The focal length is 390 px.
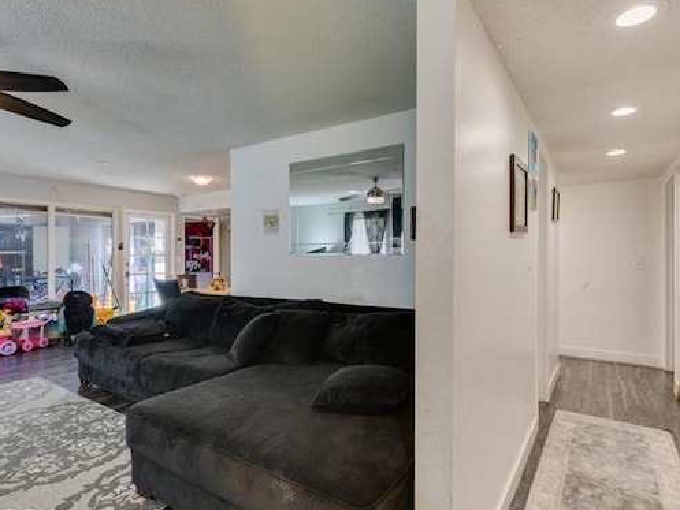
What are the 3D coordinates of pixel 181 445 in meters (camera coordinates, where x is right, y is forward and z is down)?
(-0.73, 1.78, 0.88)

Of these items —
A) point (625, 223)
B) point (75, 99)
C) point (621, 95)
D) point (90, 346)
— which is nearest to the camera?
point (621, 95)

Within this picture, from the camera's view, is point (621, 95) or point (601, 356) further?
point (601, 356)

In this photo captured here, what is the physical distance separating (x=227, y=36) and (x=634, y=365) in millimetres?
5442

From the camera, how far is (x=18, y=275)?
5710 millimetres

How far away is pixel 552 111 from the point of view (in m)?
2.60

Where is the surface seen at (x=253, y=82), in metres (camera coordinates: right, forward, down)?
(-0.57, 2.57, -1.13)

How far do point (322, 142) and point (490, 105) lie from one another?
2093 millimetres

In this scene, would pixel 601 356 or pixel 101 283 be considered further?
pixel 101 283

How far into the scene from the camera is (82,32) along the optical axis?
1.96 metres

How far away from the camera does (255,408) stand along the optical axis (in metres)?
1.98

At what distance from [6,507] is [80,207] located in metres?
5.38

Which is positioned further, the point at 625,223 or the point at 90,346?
the point at 625,223

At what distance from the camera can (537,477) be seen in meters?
2.33

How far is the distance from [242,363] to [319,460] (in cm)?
146

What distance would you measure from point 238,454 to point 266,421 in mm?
231

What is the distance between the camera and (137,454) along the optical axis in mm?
1999

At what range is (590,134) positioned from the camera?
120 inches

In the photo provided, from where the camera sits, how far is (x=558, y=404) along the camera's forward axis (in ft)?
11.4

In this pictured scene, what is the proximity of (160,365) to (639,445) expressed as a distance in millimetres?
3445

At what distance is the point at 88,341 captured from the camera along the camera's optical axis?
358cm

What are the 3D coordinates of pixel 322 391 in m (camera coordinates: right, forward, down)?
(-0.09, 1.97, 0.69)

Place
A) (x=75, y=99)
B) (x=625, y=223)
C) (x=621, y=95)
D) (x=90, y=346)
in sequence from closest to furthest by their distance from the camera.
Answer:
1. (x=621, y=95)
2. (x=75, y=99)
3. (x=90, y=346)
4. (x=625, y=223)
